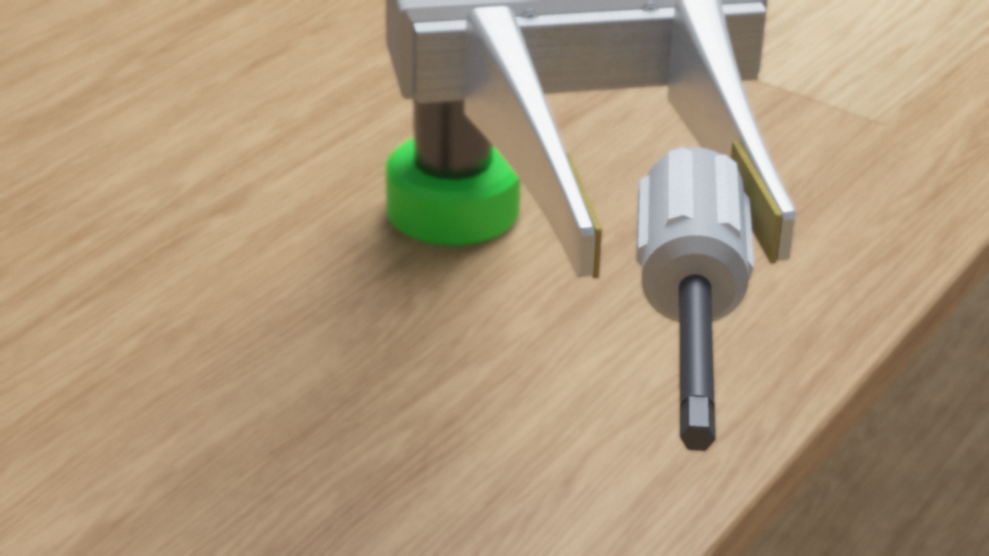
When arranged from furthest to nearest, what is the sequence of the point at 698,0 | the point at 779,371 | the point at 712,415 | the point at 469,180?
the point at 469,180 → the point at 779,371 → the point at 698,0 → the point at 712,415

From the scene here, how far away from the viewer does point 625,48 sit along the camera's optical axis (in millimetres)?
504

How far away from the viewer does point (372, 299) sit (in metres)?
0.954

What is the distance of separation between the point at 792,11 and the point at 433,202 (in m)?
0.383

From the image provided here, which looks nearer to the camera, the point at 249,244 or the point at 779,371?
the point at 779,371

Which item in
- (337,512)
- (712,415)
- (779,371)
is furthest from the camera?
(779,371)

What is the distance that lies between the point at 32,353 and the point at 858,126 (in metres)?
0.513

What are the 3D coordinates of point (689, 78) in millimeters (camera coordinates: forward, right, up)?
(490, 53, 54)

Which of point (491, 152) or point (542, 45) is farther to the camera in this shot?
point (491, 152)

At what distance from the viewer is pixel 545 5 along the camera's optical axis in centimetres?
50.1

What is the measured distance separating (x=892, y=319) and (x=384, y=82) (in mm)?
375

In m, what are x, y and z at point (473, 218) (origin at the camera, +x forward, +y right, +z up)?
(0.984, -0.011, 0.032)

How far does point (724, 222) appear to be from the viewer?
409mm

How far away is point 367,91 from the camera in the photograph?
1.142m

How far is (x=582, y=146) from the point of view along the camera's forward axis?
108.9 cm

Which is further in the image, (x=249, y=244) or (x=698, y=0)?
(x=249, y=244)

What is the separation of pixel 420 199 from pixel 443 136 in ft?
0.120

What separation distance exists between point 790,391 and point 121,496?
1.065ft

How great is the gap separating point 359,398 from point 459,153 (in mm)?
163

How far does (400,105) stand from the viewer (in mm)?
1128

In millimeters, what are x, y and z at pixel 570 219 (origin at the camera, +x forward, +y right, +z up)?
(422, 18, 14)

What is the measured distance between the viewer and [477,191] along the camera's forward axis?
979mm

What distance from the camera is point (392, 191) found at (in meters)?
0.995
